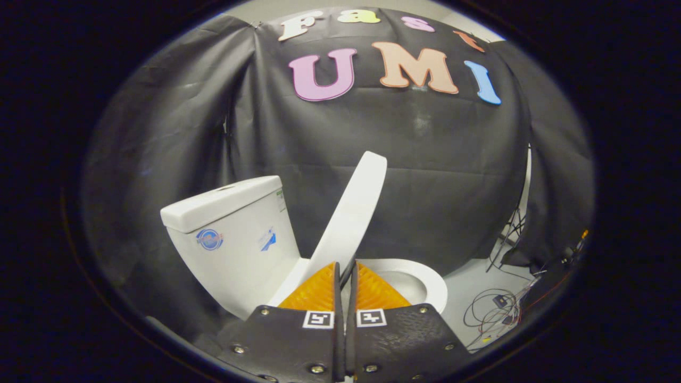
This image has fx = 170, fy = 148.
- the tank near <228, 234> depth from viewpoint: 26 centimeters
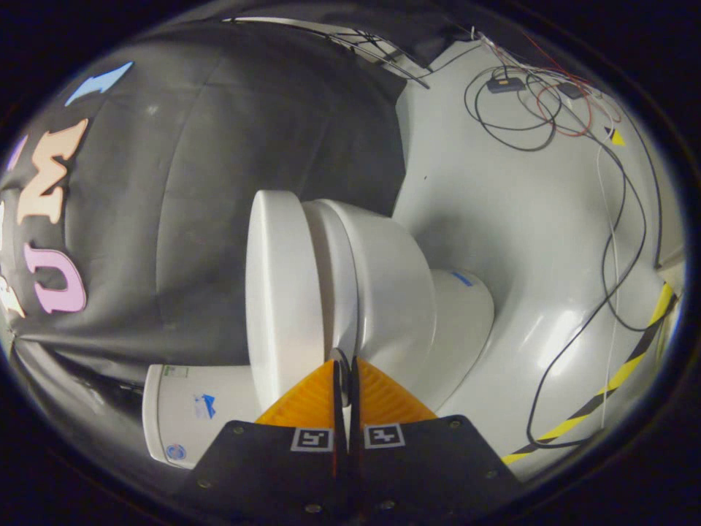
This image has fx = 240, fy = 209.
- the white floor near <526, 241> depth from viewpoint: 34 centimeters
